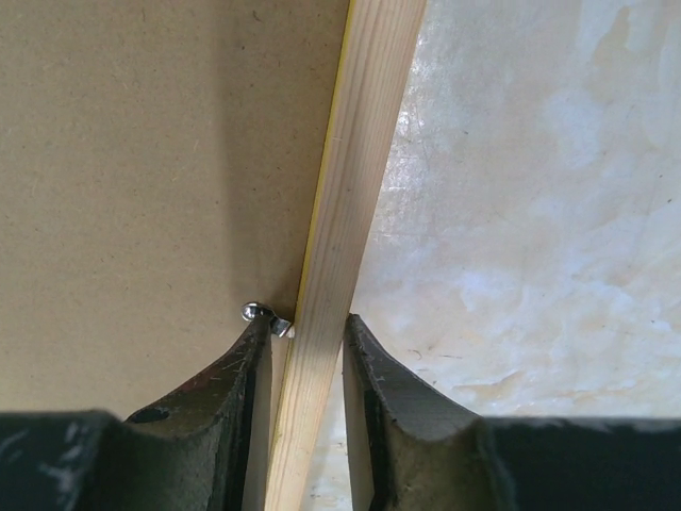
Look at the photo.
Prompt: Which one is deeper in the image, the point at (273,355) or the point at (246,166)?
Response: the point at (273,355)

Prompt: What's the distance from my viewpoint to the point at (148,218)?
Response: approximately 13.2 cm

Prompt: If I'm looking through this camera, how far away is the point at (527,258)?
Response: approximately 15.7 cm

Prompt: Tell me the distance between the camera and the point at (309,325).
Response: approximately 15.3 cm

